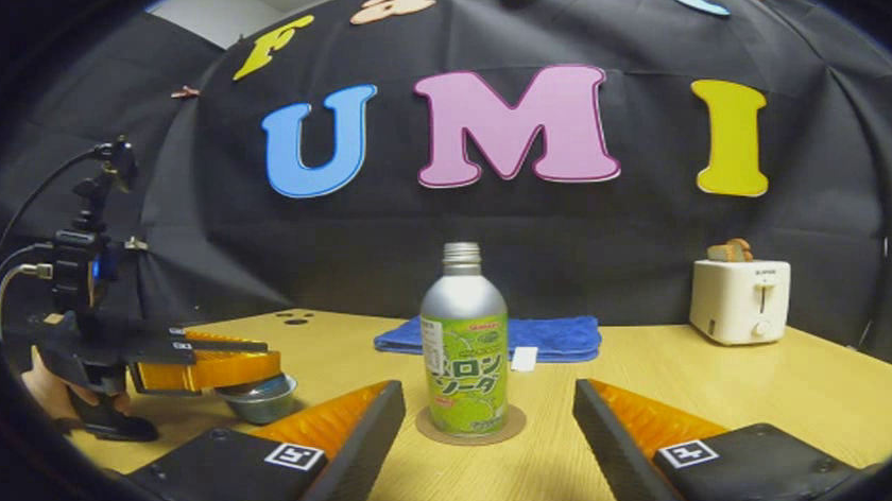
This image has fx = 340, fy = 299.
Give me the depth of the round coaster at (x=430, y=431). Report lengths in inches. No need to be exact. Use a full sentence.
Along the camera's viewing axis, the round coaster at (x=430, y=431) is 10 in out.
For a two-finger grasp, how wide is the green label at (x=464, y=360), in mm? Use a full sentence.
The estimated width of the green label at (x=464, y=360) is 62 mm.
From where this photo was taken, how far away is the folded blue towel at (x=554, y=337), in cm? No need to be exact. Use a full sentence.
The distance between the lens and the folded blue towel at (x=554, y=337) is 49 cm.
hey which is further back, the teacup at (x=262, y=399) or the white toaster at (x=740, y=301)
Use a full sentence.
Between the white toaster at (x=740, y=301) and the teacup at (x=262, y=399), the one that lies farther from the camera is the white toaster.
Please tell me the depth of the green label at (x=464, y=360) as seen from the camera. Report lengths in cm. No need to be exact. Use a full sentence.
The green label at (x=464, y=360) sits 23 cm from the camera.
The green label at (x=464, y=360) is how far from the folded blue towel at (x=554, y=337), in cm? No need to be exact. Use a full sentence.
Going straight from the folded blue towel at (x=554, y=337) to the green label at (x=464, y=360) covers 29 cm.
